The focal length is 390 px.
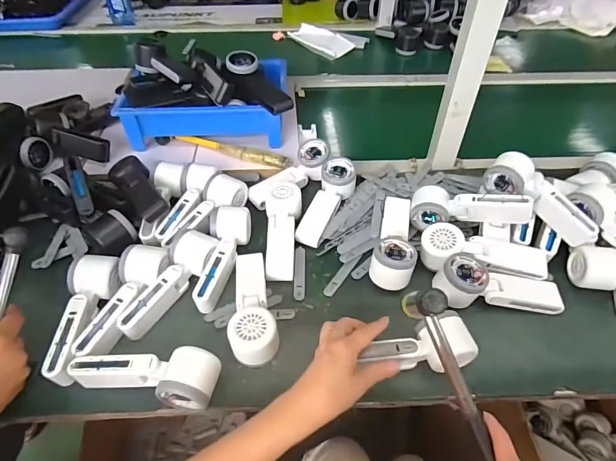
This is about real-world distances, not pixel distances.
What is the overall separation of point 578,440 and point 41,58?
1832 mm

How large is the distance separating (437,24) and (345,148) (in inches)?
23.93

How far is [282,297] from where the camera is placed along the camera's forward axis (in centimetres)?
54.2

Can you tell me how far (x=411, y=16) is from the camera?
1.15 metres

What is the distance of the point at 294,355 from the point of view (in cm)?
48.8

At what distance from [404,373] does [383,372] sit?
0.08m

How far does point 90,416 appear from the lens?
0.46 metres

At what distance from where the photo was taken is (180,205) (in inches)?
23.97

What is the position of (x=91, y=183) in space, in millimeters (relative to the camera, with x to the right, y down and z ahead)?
(-361, -79, 645)

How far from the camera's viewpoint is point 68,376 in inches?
17.97

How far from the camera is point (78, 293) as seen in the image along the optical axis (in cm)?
50.2

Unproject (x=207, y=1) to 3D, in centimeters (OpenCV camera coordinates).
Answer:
(-37.4, -85.0, 143.5)

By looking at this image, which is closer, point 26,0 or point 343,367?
point 343,367

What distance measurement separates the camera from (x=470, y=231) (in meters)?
0.61

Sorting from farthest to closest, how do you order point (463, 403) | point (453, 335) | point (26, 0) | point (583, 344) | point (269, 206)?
point (26, 0)
point (269, 206)
point (583, 344)
point (453, 335)
point (463, 403)

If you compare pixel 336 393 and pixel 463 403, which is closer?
pixel 463 403

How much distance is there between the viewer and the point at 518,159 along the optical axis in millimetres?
575

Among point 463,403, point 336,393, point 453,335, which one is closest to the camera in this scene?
point 463,403

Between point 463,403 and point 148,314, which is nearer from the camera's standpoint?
point 463,403

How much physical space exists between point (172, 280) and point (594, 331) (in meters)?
0.56

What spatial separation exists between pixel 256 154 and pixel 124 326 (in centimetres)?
36.7

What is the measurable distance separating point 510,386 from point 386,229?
26.5cm

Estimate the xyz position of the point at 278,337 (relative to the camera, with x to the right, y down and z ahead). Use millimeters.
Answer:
(-38, 134, 485)
